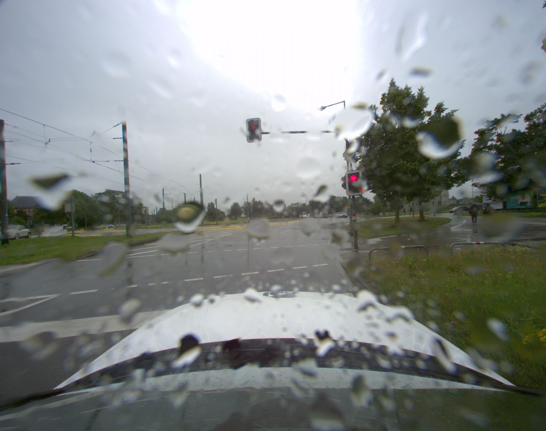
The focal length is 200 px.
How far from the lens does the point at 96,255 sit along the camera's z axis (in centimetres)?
840

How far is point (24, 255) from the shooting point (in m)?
9.02

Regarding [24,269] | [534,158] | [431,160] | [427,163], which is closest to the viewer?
[24,269]

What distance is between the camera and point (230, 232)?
1832 centimetres

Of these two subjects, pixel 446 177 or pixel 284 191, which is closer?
pixel 446 177

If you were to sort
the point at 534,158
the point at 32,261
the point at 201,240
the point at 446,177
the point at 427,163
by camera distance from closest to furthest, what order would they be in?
1. the point at 32,261
2. the point at 201,240
3. the point at 427,163
4. the point at 446,177
5. the point at 534,158

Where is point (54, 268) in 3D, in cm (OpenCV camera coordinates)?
(-699, 167, 642)

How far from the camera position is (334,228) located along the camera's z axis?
14.8 meters

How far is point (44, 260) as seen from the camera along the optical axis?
754cm

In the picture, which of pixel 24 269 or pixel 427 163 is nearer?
pixel 24 269

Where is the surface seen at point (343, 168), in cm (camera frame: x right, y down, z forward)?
(279, -192, 859)

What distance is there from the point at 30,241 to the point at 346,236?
79.7 ft

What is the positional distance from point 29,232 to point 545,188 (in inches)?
2589

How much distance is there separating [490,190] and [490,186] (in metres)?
0.67

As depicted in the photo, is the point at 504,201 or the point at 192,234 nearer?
the point at 192,234

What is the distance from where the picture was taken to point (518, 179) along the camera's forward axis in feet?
104

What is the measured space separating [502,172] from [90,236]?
62.7 m

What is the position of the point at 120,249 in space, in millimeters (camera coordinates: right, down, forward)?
(-7386, 1637, 9657)

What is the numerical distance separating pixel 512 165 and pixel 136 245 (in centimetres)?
5034

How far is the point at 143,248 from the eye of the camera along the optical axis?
32.6 feet

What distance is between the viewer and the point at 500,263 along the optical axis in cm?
413

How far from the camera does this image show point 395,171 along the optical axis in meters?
14.3

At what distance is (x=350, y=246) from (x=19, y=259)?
13.2 metres
